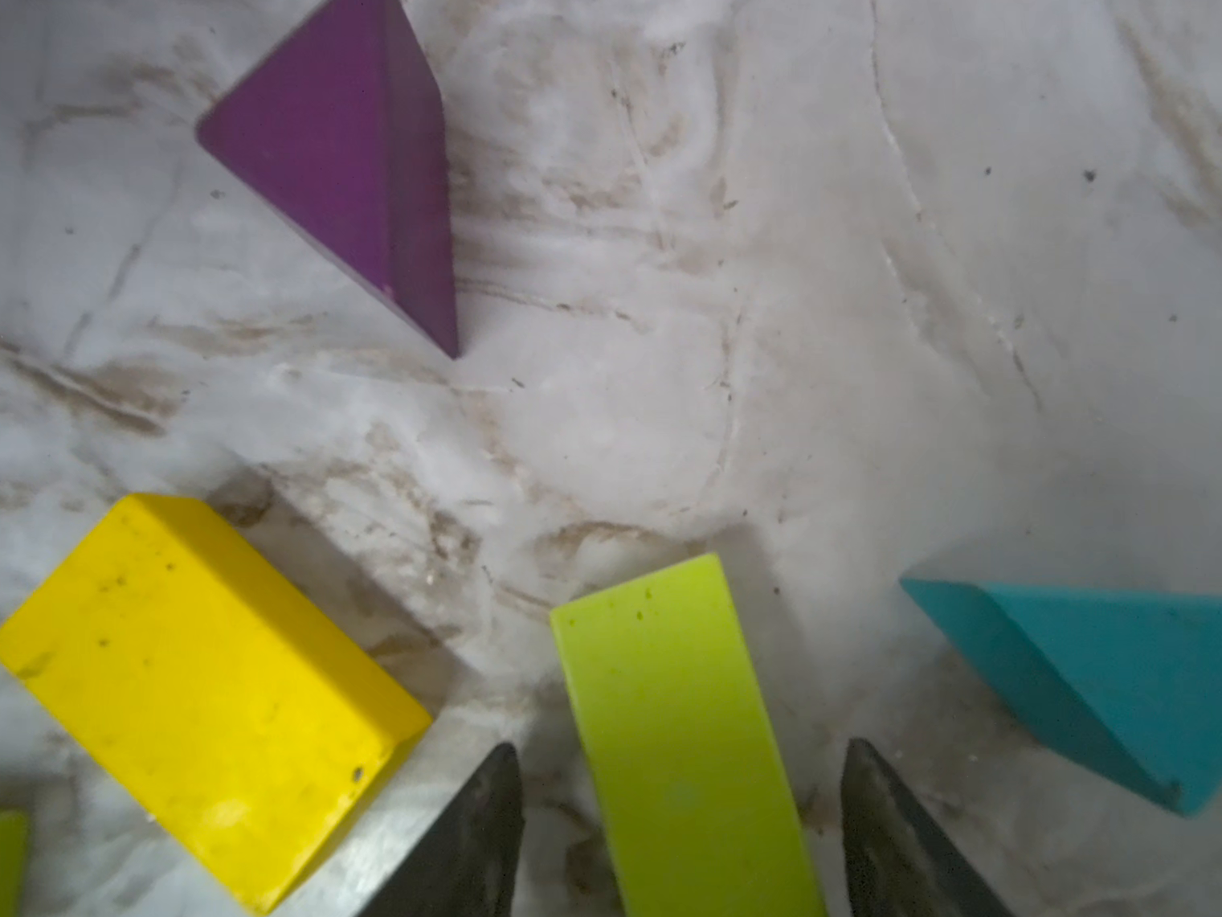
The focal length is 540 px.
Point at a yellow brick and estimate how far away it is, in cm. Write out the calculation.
Position in the image: (189, 666)
Edges: (68, 556), (351, 822)
Size in pixels = √((351 − 68)² + (822 − 556)²) = 388 px
Actual size ≈ 6.0 cm
Depth = focal length × actual size ÷ size in pixels = 540 × 6.0 ÷ 388 = 8.4 cm
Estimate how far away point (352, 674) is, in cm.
8.9
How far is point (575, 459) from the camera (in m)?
0.107
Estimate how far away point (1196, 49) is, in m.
0.129
